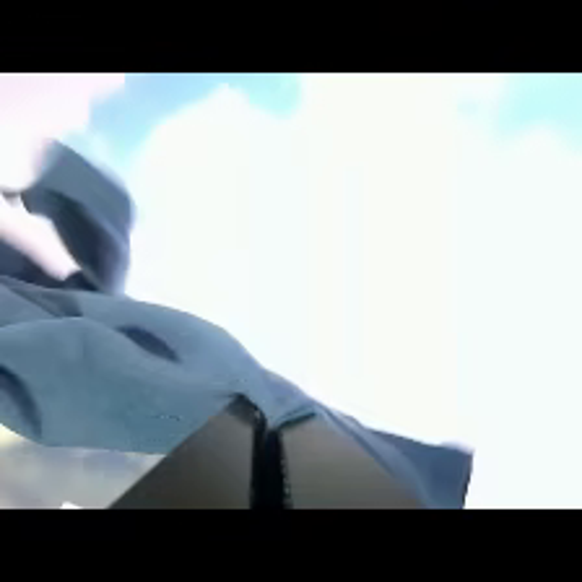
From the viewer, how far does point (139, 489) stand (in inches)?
4.12

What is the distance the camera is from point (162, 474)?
111mm

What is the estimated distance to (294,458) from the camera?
0.120 metres

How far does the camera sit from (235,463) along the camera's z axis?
0.382 feet

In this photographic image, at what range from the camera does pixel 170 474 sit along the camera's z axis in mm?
111
